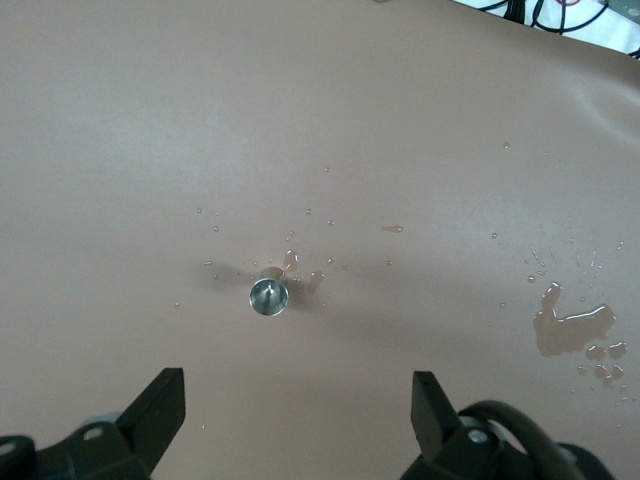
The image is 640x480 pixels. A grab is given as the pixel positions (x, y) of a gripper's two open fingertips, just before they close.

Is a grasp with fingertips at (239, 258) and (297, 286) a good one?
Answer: No

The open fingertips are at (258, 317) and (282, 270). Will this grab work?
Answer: Yes

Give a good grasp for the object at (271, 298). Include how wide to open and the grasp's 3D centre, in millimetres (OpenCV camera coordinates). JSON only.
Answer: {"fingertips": [[244, 287], [293, 299]], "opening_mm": 69, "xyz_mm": [-74, 68, 533]}

